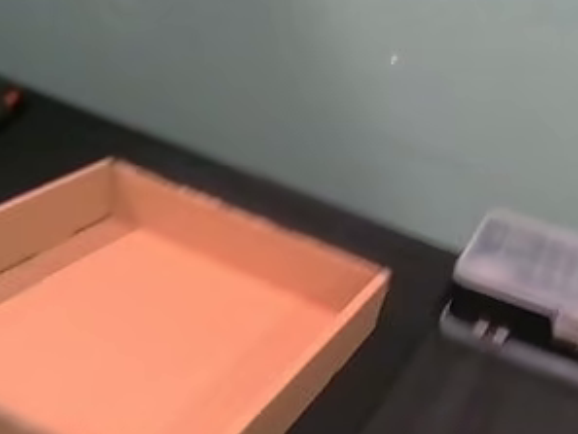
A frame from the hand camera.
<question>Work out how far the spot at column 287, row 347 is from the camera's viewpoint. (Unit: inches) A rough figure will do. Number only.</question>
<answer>17</answer>
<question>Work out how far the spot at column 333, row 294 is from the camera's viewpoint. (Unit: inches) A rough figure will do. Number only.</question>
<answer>18</answer>
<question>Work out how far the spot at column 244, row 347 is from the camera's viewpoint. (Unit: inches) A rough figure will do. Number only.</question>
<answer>17</answer>
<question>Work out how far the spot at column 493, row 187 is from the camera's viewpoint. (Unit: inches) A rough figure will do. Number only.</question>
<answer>31</answer>
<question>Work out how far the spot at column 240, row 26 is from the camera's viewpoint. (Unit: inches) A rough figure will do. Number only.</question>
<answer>35</answer>
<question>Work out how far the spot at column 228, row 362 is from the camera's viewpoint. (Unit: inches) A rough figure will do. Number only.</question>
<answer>16</answer>
